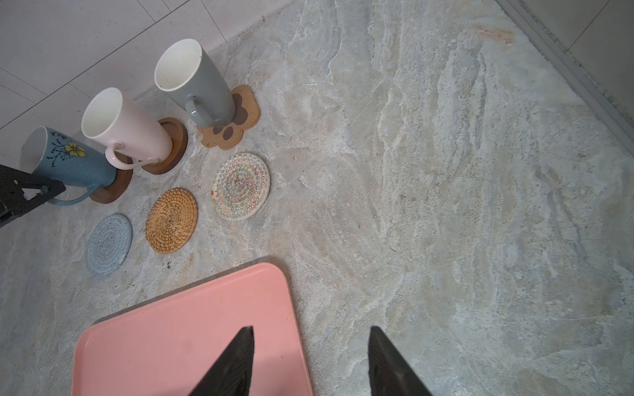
The fingertips would come level with the pale pink mug at 117,122 after a forward move of 28.3 cm.
The side-to-side move that centers the gripper on the pale pink mug at 117,122 is 26.5 cm to the left.
Lining up the fingers on the paw-shaped coaster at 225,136 means moving them 13.5 cm to the left and 2.4 cm up.
Measured sideways from the fingers, the position of the grey mug at 196,84 is 14.3 cm to the left.
In the pointing direction, the distance still to close between the jaws and the grey mug at 196,84 is 28.5 cm.
In the tool frame, the up-or-down offset from the tool line to the grey mug at 196,84 is 9.8 cm up.
In the end effector frame, the vertical misalignment between the approach axis and the pale pink mug at 117,122 is 5.3 cm up.
